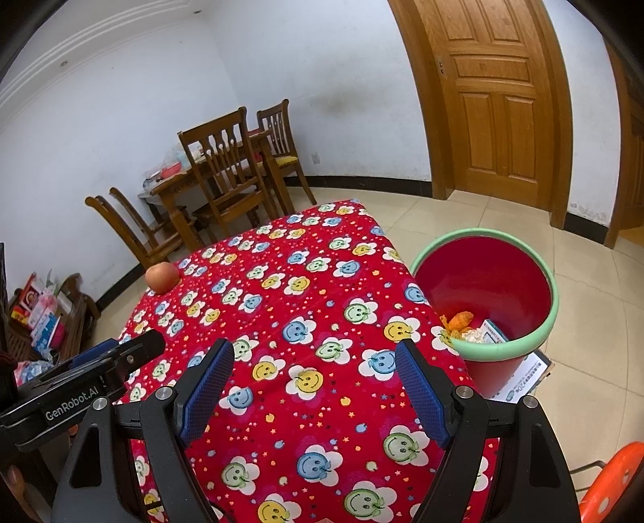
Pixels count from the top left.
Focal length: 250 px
Q: How far from the camera would you say the trash @ 462,324 is?
(1) 0.300 meters
(2) 0.693 meters
(3) 0.456 meters
(4) 1.053 meters
A: (3) 0.456 meters
Q: How far is the trash @ 462,324 away from pixel 405,474?
(1) 0.806 meters
(2) 0.408 meters
(3) 3.148 meters
(4) 1.593 meters
A: (2) 0.408 meters
Q: Estimate how far from the lens pixel 328,67 is.
(1) 0.448 meters
(2) 0.254 meters
(3) 0.789 meters
(4) 1.392 meters
A: (4) 1.392 meters
Q: Find which of pixel 402,234 and the red bin @ 488,281 lies farther from the camera.
(1) pixel 402,234
(2) the red bin @ 488,281
A: (1) pixel 402,234
Q: What is the depth value of pixel 405,474?
(1) 0.287 meters
(2) 0.132 meters
(3) 0.627 meters
(4) 1.368 meters
A: (2) 0.132 meters
